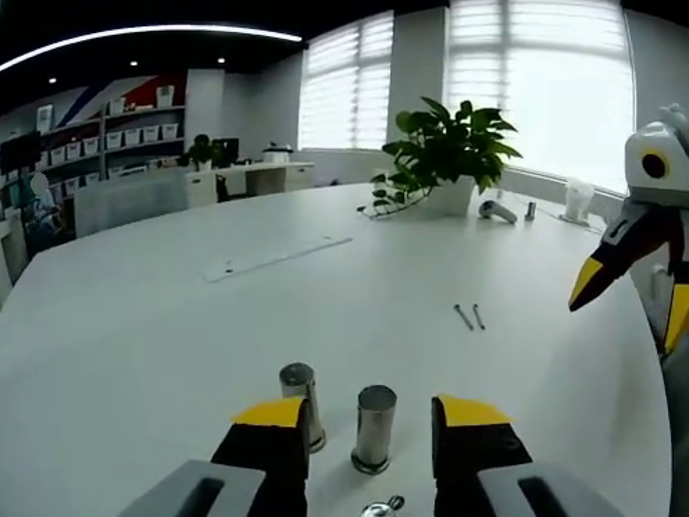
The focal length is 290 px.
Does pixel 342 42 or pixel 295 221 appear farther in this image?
pixel 342 42

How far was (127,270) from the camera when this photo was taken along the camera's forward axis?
0.423 m

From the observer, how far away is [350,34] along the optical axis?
9.942ft

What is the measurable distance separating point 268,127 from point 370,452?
211.87 inches

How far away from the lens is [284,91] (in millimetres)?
4251

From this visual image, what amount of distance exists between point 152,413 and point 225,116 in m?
5.736

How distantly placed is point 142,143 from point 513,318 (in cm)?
530.3

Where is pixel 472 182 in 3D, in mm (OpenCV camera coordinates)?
(370, -224, 780)

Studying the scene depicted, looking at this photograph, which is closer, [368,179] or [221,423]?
[221,423]

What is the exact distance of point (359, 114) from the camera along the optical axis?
128.48 inches

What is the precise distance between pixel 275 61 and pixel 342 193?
467.7 centimetres

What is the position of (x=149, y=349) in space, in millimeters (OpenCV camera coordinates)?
(-204, 90, 245)

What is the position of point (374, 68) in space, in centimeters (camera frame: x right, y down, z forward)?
(30.6, -222.4, 291.9)

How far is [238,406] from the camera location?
0.644ft

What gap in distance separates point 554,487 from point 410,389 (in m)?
0.184

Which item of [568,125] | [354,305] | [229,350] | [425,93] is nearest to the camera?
[229,350]

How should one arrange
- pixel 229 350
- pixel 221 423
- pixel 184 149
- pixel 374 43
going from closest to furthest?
pixel 221 423 < pixel 229 350 < pixel 374 43 < pixel 184 149

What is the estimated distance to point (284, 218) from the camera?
0.743 meters

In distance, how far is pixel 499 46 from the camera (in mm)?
1805

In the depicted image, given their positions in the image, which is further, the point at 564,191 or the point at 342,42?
the point at 342,42

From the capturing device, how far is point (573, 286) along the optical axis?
0.393 m

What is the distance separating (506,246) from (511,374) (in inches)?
17.22

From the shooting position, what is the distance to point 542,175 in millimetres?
1881
